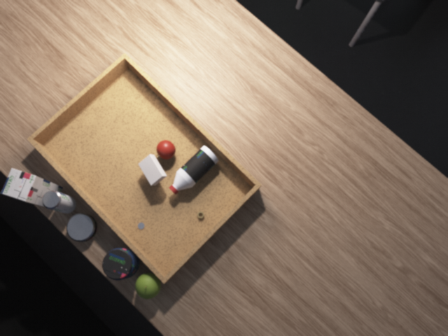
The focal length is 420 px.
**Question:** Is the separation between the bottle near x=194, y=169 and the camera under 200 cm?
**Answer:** yes

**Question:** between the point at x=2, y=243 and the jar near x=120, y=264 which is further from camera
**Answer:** the point at x=2, y=243

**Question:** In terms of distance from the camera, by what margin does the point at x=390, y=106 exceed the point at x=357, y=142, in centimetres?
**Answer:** 97 cm

